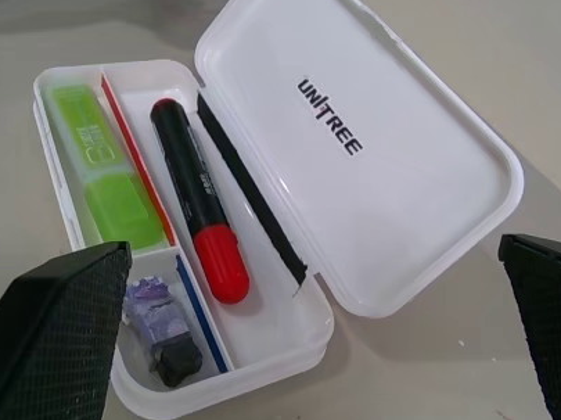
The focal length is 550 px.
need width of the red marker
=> Around 0.018 meters.
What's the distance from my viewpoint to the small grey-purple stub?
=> Around 0.214 meters.
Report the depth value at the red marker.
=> Around 0.261 meters.
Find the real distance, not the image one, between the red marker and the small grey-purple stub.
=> Around 0.070 meters.
